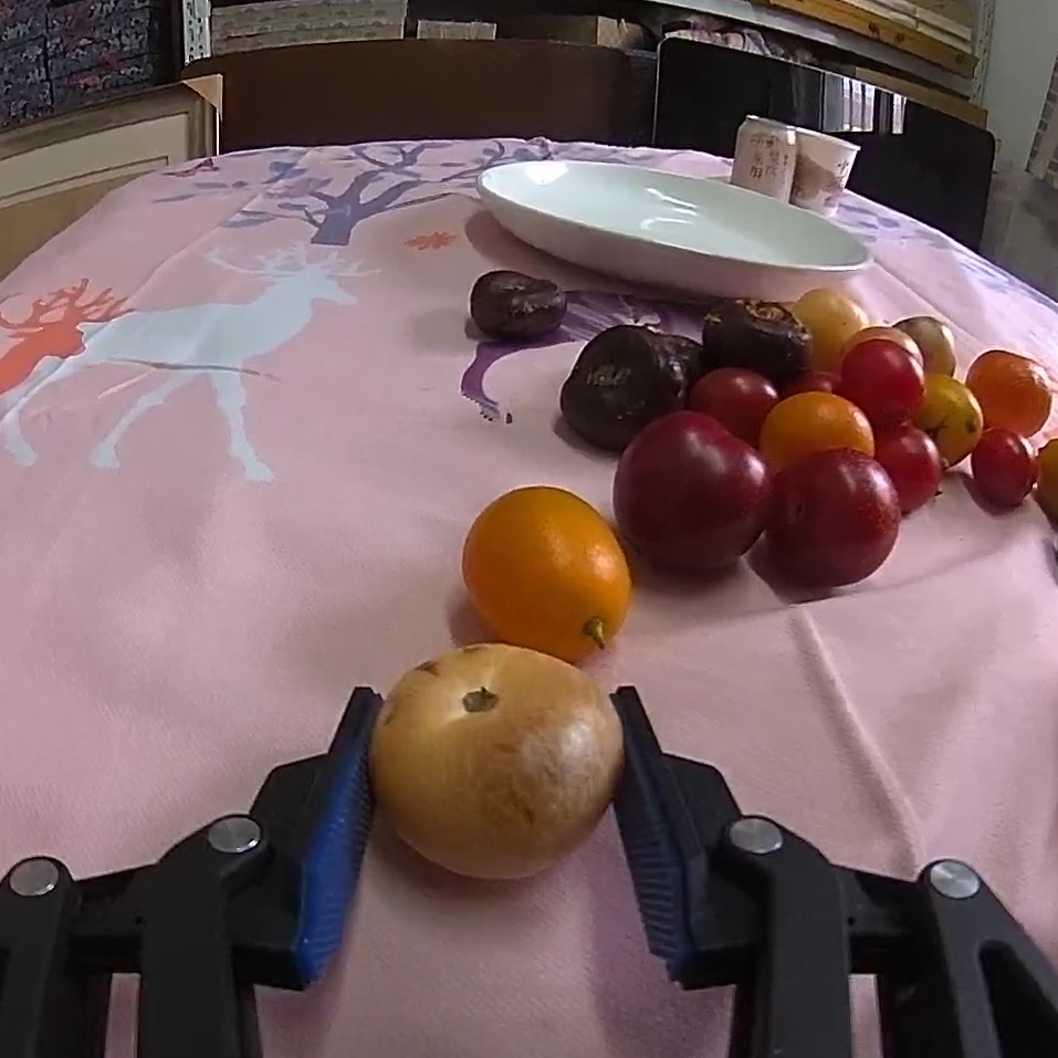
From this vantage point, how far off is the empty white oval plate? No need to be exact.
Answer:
about 458 mm
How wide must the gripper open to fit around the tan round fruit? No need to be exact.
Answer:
about 38 mm
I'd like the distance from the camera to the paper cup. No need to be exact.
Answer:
about 561 mm
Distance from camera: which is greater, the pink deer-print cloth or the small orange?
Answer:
the pink deer-print cloth
